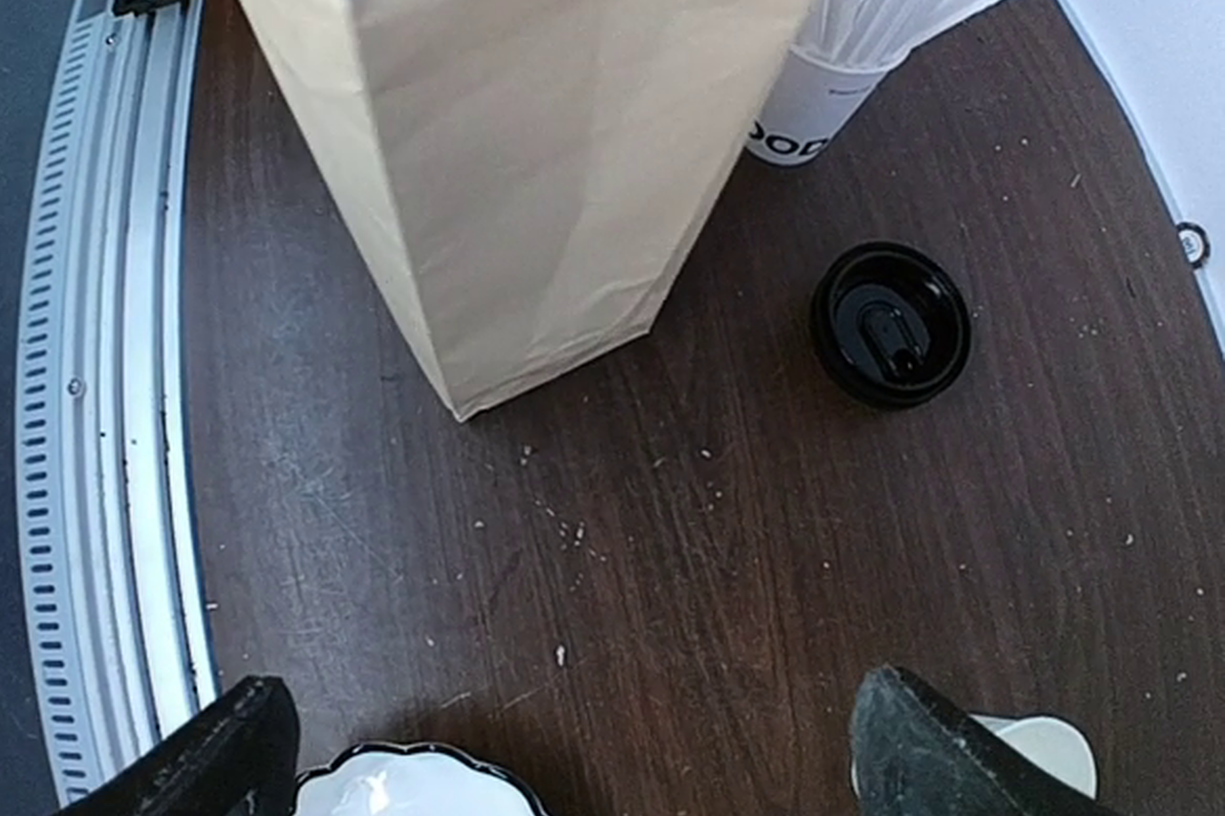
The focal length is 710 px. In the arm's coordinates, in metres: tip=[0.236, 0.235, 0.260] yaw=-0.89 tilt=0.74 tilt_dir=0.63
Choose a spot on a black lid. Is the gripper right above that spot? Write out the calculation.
Black lid: pixel (892, 328)
Where the gripper would land: (553, 622)
Error right in the picture ≈ 0.185 m
Error up in the picture ≈ 0.144 m
Picture right, in the arm's axes = (cos(yaw), sin(yaw)) = (cos(-0.89), sin(-0.89)) = (0.629, -0.777)
Picture up, in the arm's axes = (-sin(yaw), cos(yaw)) = (0.777, 0.629)
Move = error right · picture right + error up · picture up = 0.185 · (0.629, -0.777) + 0.144 · (0.777, 0.629) = (0.228, -0.053) m
Target = tip + move = (0.236, 0.235) + (0.228, -0.053) = (0.464, 0.182) m
Length of the move = √(0.228² + (-0.053)²) = 0.234 m
Lined up (within 0.02 m)? 0.234 ≥ 0.02, so no
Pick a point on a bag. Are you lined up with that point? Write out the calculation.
Bag: pixel (523, 97)
Where the gripper would land: (553, 622)
Error right in the picture ≈ -0.008 m
Error up in the picture ≈ 0.120 m
Picture right, in the arm's axes = (cos(yaw), sin(yaw)) = (cos(-0.89), sin(-0.89)) = (0.629, -0.777)
Picture up, in the arm's axes = (-sin(yaw), cos(yaw)) = (0.777, 0.629)
Move = error right · picture right + error up · picture up = -0.008 · (0.629, -0.777) + 0.120 · (0.777, 0.629) = (0.088, 0.082) m
Target = tip + move = (0.236, 0.235) + (0.088, 0.082) = (0.324, 0.317) m
Length of the move = √(0.088² + 0.082²) = 0.120 m
Lined up (within 0.02 m)? 0.120 ≥ 0.02, so no
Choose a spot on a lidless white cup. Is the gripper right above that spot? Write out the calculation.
Lidless white cup: pixel (817, 97)
Where the gripper would land: (553, 622)
Error right in the picture ≈ 0.133 m
Error up in the picture ≈ 0.244 m
Picture right, in the arm's axes = (cos(yaw), sin(yaw)) = (cos(-0.89), sin(-0.89)) = (0.629, -0.777)
Picture up, in the arm's axes = (-sin(yaw), cos(yaw)) = (0.777, 0.629)
Move = error right · picture right + error up · picture up = 0.133 · (0.629, -0.777) + 0.244 · (0.777, 0.629) = (0.273, 0.050) m
Target = tip + move = (0.236, 0.235) + (0.273, 0.050) = (0.509, 0.285) m
Length of the move = √(0.273² + 0.050²) = 0.278 m
Lined up (within 0.02 m)? 0.278 ≥ 0.02, so no
